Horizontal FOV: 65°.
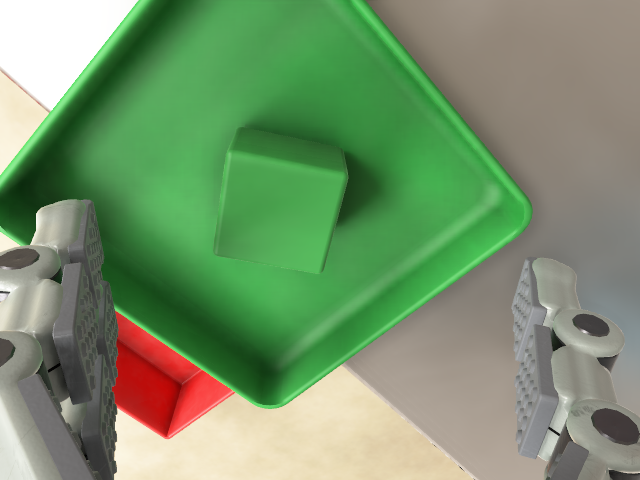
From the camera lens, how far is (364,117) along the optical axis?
0.551 ft

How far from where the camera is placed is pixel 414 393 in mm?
234

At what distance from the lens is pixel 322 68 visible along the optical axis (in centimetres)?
16.0

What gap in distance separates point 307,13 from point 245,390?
0.139 m

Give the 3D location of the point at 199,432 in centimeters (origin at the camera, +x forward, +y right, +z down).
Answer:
(155.4, -37.4, 59.8)

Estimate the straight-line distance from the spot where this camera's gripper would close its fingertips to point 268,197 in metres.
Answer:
0.028

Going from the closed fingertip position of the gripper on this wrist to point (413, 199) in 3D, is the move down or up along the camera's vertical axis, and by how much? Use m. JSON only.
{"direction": "up", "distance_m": 0.025}

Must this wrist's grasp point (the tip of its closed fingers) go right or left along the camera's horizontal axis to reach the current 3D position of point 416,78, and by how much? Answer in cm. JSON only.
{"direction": "right", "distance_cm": 2.9}

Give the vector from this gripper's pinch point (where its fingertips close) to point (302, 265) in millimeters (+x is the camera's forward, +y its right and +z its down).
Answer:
(18, -4, -2)

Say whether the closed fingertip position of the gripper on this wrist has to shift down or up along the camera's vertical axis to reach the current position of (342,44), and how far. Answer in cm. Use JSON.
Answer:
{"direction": "up", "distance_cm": 7.2}

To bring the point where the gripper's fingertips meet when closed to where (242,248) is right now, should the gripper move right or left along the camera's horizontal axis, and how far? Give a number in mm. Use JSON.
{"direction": "left", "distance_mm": 23}

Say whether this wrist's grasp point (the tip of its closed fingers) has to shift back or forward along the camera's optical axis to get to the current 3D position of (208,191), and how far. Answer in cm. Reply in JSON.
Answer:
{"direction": "forward", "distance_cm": 3.4}

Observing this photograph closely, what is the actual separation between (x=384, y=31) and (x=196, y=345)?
0.131m

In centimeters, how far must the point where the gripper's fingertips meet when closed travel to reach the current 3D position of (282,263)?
2.1

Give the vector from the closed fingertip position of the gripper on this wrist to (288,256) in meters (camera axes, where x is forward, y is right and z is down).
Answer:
(0.017, -0.009, -0.005)

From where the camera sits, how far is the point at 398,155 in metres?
0.175

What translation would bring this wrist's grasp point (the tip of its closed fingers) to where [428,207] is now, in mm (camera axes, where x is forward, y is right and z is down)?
(39, 41, -22)

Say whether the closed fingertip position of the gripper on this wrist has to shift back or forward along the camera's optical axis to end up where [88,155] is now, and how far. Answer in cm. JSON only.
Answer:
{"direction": "forward", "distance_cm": 2.7}

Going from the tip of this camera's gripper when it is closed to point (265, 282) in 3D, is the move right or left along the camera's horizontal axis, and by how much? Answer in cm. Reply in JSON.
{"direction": "left", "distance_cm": 2.0}

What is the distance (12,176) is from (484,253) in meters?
0.152
